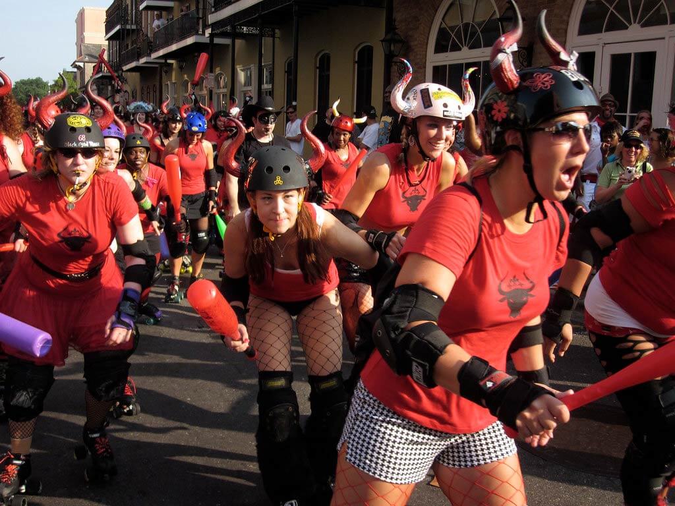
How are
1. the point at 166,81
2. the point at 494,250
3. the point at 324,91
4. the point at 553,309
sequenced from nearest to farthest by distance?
1. the point at 494,250
2. the point at 553,309
3. the point at 324,91
4. the point at 166,81

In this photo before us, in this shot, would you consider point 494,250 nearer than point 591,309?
Yes

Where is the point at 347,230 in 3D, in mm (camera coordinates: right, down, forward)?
(53, -119, 3592)

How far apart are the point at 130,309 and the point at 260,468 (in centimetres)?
107

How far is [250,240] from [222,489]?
148 cm

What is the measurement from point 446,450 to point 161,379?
379cm

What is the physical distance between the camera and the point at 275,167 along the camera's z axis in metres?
3.29

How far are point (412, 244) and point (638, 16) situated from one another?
1004cm

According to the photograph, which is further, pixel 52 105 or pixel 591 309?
pixel 52 105

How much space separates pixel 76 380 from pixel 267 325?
113 inches

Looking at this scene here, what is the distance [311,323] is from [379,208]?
1058mm

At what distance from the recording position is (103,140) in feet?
12.4

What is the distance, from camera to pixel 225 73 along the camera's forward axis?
29.0 meters

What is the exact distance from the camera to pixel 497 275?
2121 millimetres

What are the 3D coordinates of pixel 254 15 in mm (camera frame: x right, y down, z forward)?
(-2538, -7289, 21078)

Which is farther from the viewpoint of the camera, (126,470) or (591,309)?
(126,470)

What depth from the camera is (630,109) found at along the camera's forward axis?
34.8 ft

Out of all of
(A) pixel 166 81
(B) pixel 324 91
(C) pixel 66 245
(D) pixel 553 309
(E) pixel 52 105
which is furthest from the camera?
(A) pixel 166 81

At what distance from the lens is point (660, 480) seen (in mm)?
2982

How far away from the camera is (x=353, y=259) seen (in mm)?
3477

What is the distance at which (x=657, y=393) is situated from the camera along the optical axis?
9.38 ft

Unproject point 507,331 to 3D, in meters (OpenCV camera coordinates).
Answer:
(0.57, 0.26, 2.30)

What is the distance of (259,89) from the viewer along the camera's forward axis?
22.8 meters
